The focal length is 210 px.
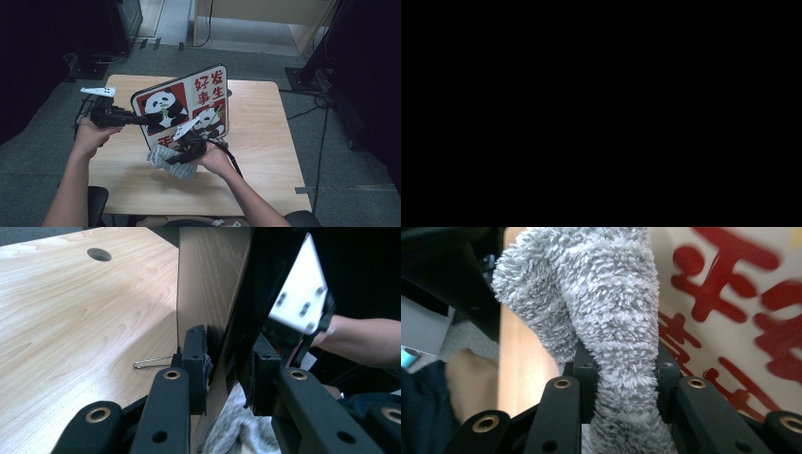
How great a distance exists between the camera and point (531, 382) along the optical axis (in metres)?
0.22

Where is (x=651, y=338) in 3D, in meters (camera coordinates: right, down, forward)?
(0.020, -0.001, 0.081)

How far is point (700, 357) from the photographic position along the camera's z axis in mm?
125

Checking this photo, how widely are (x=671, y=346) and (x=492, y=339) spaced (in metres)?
0.36

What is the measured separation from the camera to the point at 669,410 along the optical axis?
0.258ft

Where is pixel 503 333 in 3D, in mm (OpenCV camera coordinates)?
(-122, -9, 256)

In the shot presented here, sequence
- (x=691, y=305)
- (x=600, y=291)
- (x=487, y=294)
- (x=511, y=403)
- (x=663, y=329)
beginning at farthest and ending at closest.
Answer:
(x=487, y=294), (x=511, y=403), (x=663, y=329), (x=691, y=305), (x=600, y=291)

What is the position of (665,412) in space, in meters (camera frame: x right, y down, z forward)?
(0.025, 0.028, 0.079)

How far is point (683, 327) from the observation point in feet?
0.40

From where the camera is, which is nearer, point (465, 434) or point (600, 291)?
point (465, 434)

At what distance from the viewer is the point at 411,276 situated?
249 mm

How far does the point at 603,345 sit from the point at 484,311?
32.0 centimetres

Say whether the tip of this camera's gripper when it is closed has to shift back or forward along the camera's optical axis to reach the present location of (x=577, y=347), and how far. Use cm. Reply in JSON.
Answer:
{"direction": "back", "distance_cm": 2.3}

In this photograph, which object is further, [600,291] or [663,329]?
[663,329]

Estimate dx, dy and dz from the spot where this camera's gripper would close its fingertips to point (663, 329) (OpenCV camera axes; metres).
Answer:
(0.033, -0.014, 0.025)

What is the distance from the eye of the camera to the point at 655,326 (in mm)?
82

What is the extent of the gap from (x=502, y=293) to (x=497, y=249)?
24.4 centimetres

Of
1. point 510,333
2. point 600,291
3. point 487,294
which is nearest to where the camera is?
point 600,291

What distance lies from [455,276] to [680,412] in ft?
1.04

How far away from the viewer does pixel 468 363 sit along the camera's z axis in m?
0.24

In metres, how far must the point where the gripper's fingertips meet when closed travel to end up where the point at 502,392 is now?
0.17

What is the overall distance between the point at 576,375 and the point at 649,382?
28 mm

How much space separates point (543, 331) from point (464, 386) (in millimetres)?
188

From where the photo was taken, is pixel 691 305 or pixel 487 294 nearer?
pixel 691 305

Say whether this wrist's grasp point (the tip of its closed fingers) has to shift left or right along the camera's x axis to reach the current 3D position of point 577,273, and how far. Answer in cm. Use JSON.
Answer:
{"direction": "left", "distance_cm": 1.8}

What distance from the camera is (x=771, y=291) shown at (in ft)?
0.25

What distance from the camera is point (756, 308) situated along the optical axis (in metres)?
0.08
